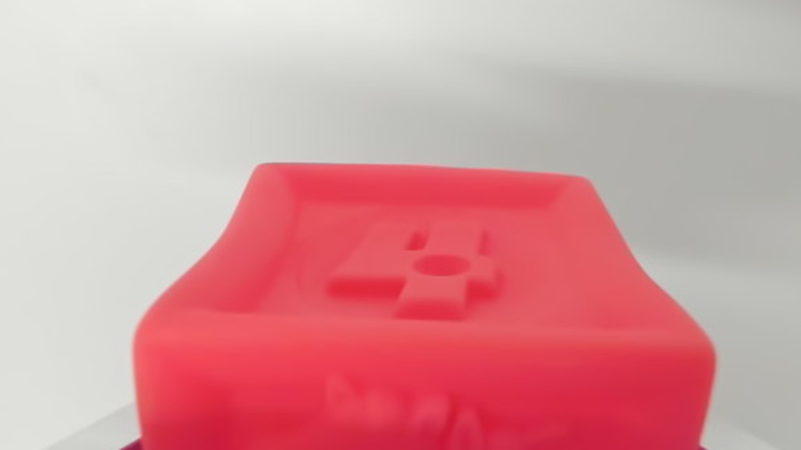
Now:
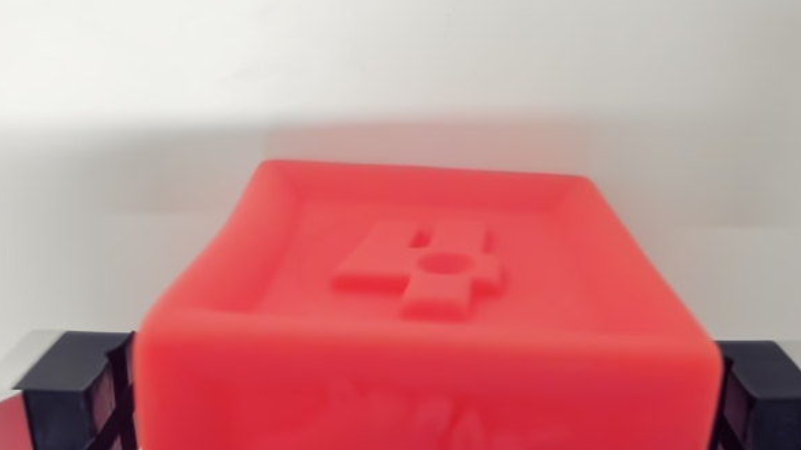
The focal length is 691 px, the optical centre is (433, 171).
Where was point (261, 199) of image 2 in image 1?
moved
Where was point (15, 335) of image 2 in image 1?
out of view
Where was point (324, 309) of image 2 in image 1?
moved
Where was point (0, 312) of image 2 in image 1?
out of view
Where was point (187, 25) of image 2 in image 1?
out of view
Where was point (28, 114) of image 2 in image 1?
out of view
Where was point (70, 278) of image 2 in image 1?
out of view
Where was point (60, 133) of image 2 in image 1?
out of view
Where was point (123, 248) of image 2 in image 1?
out of view
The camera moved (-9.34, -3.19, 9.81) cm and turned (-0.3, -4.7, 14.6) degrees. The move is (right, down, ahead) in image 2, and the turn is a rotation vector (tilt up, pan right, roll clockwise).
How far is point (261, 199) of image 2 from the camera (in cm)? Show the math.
Match in image 1: it moved, so can't triangulate
Depth by eye ~ 9.7 cm
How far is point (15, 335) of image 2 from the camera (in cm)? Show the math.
Match in image 1: out of view, so can't triangulate
Depth by eye ~ 11.9 cm
